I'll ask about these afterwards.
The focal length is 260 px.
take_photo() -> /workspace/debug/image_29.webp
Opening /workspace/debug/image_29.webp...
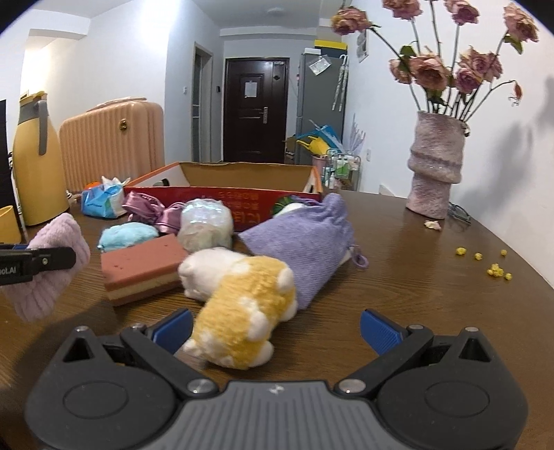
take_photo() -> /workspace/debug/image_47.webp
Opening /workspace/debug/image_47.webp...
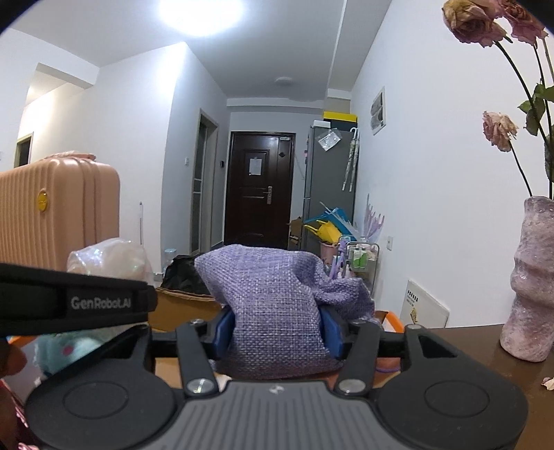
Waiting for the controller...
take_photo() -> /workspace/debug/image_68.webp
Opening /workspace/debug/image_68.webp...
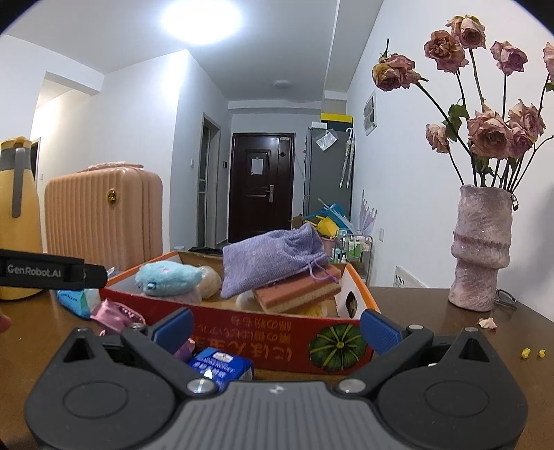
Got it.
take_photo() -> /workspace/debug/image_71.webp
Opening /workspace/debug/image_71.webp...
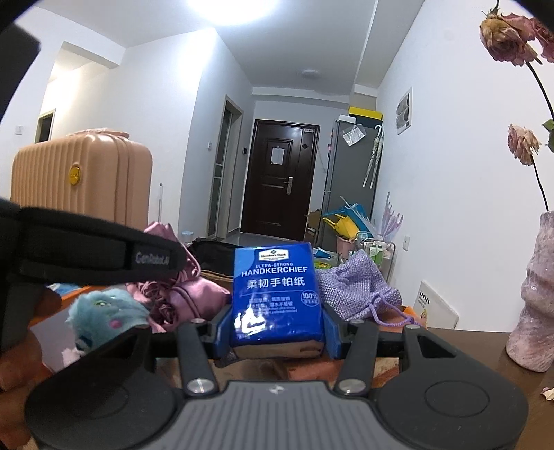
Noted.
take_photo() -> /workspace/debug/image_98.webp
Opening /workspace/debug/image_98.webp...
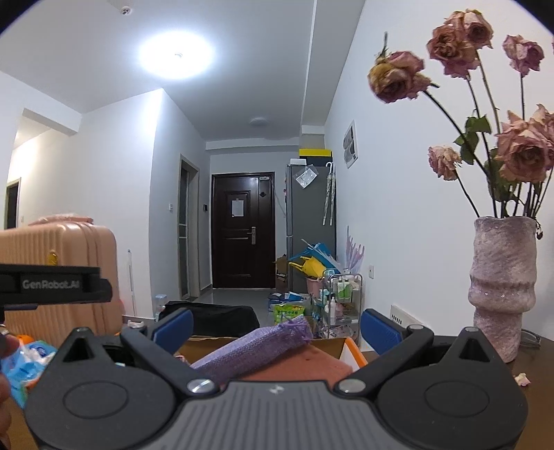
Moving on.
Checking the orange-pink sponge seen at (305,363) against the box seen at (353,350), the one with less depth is the orange-pink sponge.
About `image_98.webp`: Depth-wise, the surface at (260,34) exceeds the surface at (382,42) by 0.63 metres.
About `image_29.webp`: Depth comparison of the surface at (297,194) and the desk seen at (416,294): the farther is the surface at (297,194).
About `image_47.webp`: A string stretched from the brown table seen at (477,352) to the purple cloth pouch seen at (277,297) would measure 0.35 metres.
